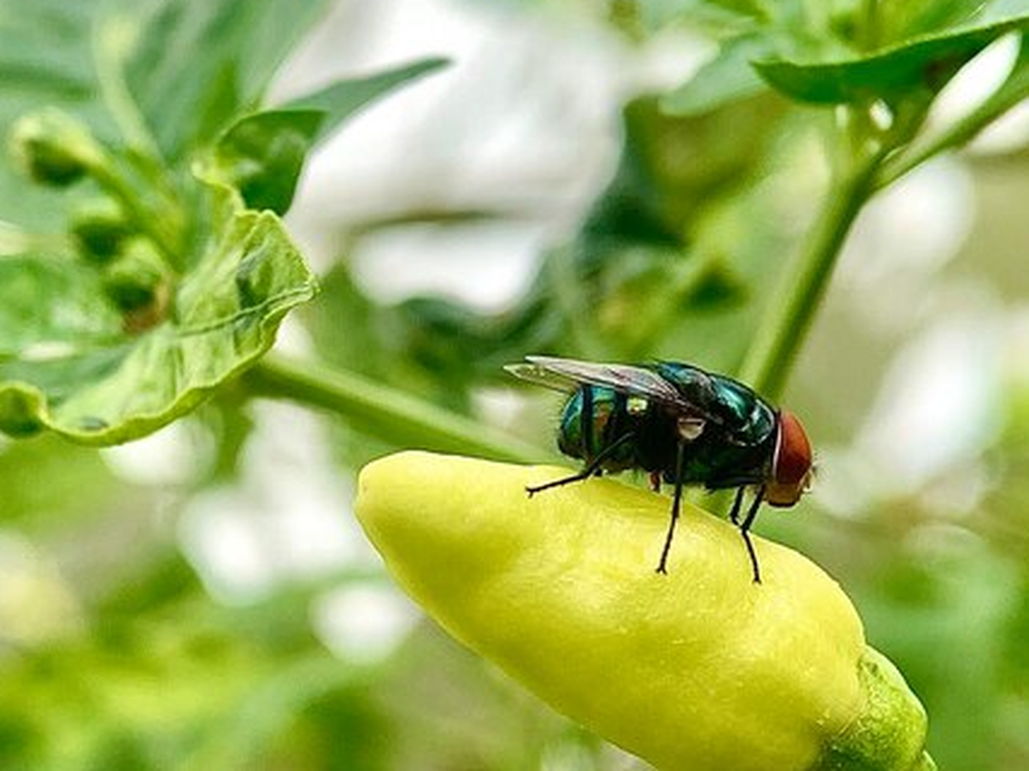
Quick one: depth of the pale yellow pepper at (x=651, y=627)? -> Somewhere near 85 millimetres.
What is the depth value of the point at (x=560, y=613)? -> About 85 millimetres.
Find the depth of the green fly at (x=675, y=434). -> The camera is 91 millimetres from the green fly at (x=675, y=434).
what is distance of the point at (x=468, y=540) to the camera -> Approximately 85 millimetres.
From the viewpoint of this shot, is the point at (x=569, y=613) under 200 millimetres away? Reply YES or NO. -> YES
Determine whether the point at (x=531, y=649) is located at a distance greater than 160 millimetres from the camera. Reply YES or NO. -> NO
